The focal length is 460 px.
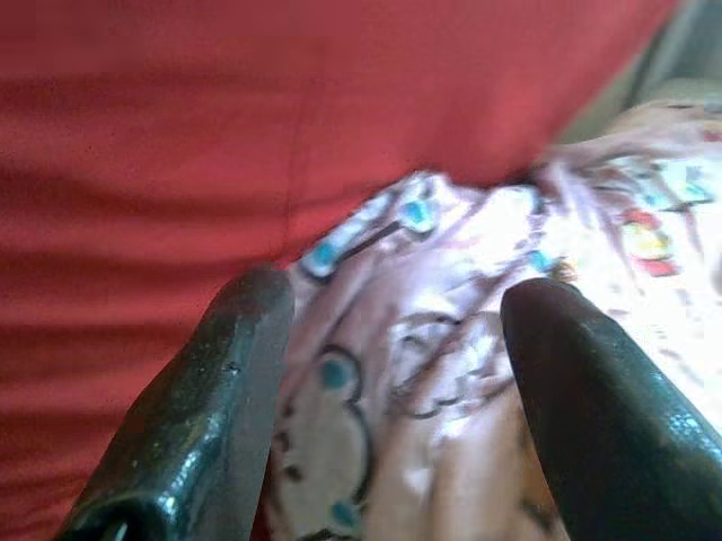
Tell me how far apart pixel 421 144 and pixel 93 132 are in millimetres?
325

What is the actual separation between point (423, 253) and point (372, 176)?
3.56 inches

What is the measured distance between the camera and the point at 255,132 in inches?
9.41

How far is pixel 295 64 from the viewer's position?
0.226m

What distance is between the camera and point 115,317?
0.826 feet

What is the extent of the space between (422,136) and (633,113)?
2.831ft

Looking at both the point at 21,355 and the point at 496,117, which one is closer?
the point at 21,355

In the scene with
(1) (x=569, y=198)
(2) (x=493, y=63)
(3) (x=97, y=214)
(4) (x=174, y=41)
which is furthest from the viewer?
(1) (x=569, y=198)

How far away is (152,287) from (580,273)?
17.52 inches

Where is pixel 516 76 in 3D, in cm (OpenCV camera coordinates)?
(15.1, -19.0, 44.7)

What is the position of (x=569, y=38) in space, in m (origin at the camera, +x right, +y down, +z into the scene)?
(0.209, -0.233, 0.459)

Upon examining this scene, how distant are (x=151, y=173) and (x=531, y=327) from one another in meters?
0.183

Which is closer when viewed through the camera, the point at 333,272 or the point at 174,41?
the point at 174,41

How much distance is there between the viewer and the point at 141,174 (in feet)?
0.669

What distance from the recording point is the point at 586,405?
67 mm

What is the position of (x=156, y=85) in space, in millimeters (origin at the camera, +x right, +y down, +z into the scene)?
(-83, -74, 182)

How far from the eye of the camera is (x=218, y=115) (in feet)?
0.700

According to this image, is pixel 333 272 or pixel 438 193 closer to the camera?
pixel 333 272

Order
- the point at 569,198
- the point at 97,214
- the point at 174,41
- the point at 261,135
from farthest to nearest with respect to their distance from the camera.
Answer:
the point at 569,198
the point at 261,135
the point at 97,214
the point at 174,41

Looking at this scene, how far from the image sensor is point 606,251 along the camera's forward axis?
0.576 meters

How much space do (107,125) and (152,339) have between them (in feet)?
0.527

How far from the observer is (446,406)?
1.290ft

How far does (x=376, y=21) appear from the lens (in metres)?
0.249
